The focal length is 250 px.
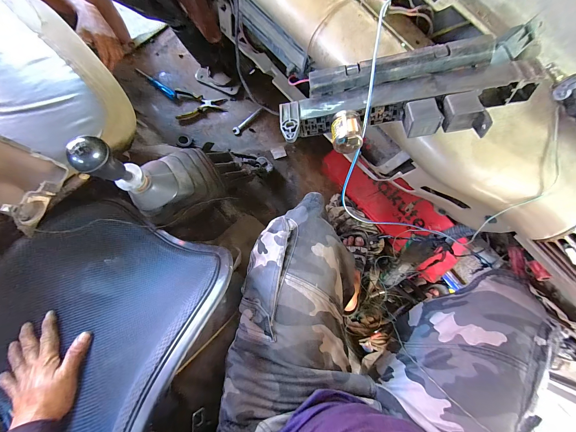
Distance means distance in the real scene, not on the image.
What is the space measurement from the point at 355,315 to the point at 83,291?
0.710 meters

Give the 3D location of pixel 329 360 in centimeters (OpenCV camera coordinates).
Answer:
(6.7, 23.0, 39.2)

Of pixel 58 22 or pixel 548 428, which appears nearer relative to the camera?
pixel 58 22

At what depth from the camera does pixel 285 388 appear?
1.154 feet

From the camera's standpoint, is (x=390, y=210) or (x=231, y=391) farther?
(x=390, y=210)

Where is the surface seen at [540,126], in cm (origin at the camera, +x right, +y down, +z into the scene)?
(30.3, -10.7, 29.4)

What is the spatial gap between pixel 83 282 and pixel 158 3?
1.901 ft

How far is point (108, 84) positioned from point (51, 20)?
17.3 cm

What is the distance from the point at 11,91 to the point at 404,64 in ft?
2.120

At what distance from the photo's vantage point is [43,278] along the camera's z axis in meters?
0.430

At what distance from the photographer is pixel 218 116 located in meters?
0.897

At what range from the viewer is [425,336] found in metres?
0.451

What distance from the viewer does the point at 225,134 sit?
2.909 feet

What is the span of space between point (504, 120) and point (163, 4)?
2.164 ft

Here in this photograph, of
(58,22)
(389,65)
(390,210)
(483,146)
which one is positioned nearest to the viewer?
(389,65)

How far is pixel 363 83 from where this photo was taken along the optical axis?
27.5 centimetres

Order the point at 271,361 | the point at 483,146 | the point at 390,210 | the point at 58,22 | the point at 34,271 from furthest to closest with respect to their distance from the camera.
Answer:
the point at 390,210
the point at 58,22
the point at 34,271
the point at 271,361
the point at 483,146

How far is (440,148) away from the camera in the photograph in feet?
0.979

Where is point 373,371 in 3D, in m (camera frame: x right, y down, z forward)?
(0.168, 0.305, 0.483)

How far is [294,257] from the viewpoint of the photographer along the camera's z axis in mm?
389

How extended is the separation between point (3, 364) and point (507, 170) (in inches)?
31.38

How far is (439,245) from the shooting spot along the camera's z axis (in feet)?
1.740

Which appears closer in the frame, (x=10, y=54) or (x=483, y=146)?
(x=483, y=146)
